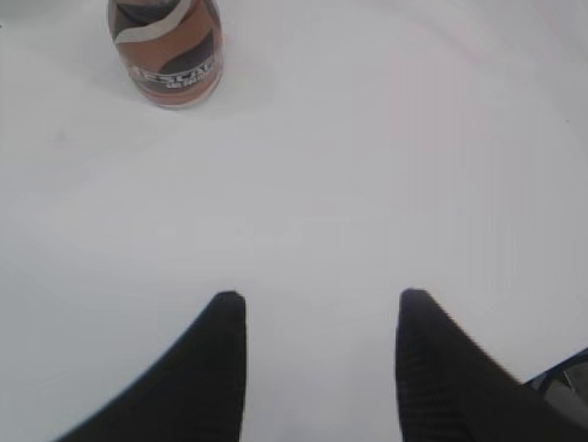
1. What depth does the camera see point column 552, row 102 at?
about 40.6 cm
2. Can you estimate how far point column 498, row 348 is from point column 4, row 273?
about 30.7 cm
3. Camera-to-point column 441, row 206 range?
about 39.1 cm
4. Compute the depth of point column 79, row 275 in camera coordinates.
about 36.3 cm
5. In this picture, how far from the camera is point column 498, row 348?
about 38.6 cm
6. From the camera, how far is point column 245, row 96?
about 38.5 cm
